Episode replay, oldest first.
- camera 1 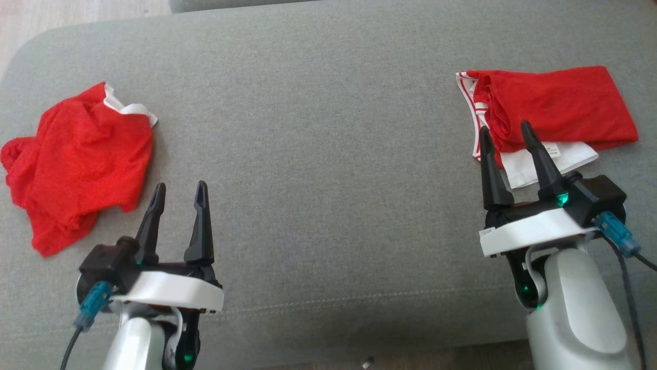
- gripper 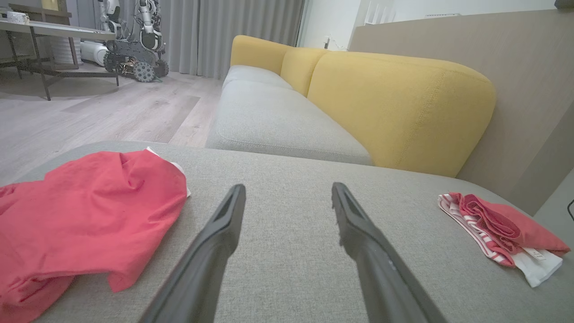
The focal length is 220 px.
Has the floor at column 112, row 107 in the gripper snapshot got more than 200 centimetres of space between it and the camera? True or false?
False
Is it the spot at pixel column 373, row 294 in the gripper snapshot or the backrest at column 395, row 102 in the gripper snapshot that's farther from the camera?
The backrest at column 395, row 102 in the gripper snapshot is the farther one.
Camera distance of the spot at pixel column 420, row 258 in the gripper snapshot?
Roughly 29.1 centimetres.
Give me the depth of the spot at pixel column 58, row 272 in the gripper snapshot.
The depth is 15.0 centimetres.
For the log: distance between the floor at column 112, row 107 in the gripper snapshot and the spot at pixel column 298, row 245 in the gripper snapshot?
Straight line: 183.4 centimetres.
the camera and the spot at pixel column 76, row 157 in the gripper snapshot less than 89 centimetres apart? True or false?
True
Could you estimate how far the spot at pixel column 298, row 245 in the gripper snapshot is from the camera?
Roughly 27.0 centimetres from the viewpoint.
